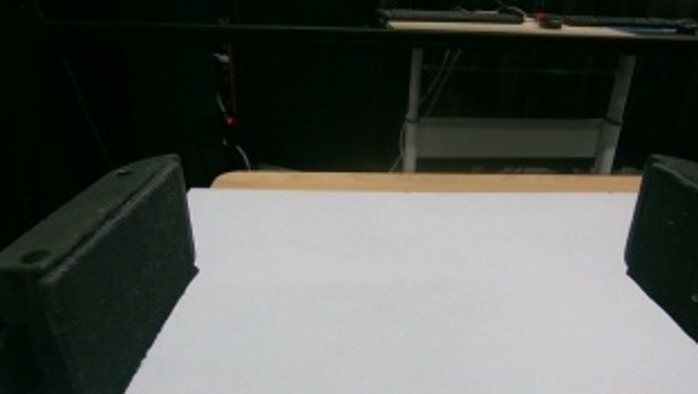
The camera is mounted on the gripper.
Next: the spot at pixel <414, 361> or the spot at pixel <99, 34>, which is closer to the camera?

spot at pixel <414, 361>

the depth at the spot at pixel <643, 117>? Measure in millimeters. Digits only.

2235

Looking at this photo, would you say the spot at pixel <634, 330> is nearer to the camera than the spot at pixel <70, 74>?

yes

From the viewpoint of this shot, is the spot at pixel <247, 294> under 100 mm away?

no

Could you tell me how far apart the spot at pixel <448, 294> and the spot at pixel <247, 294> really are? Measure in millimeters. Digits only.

133

